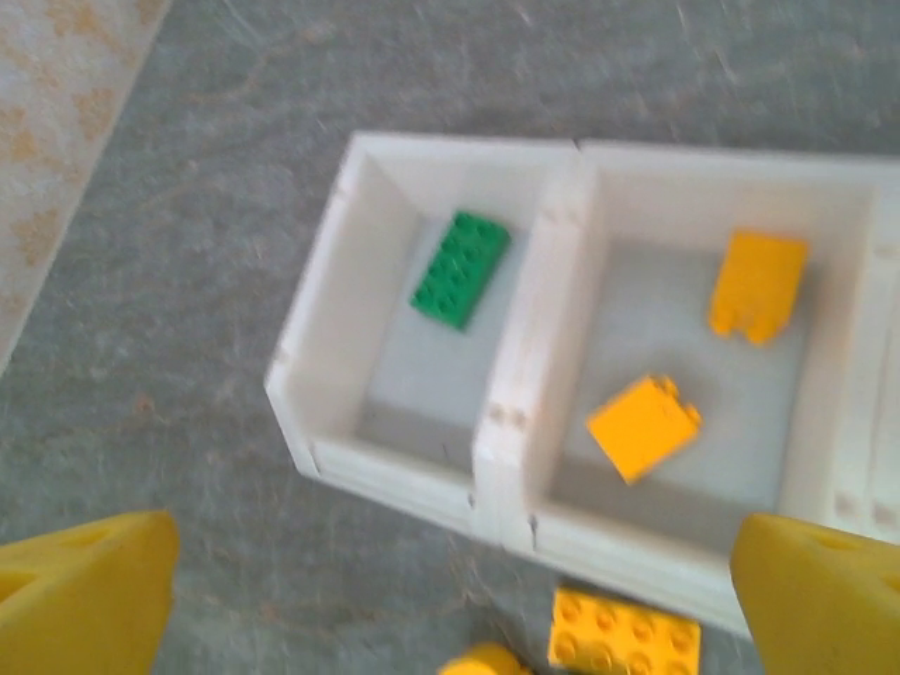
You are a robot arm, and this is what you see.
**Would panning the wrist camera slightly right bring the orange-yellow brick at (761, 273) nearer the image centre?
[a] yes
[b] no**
a

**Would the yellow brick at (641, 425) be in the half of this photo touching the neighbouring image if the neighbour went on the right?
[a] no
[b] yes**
b

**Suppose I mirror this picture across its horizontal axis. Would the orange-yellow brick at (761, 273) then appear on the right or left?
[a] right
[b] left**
a

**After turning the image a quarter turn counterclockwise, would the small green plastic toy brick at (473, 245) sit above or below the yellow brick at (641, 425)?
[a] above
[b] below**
b

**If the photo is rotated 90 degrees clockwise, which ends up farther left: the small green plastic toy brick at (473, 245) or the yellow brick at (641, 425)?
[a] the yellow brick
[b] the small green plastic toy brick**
a

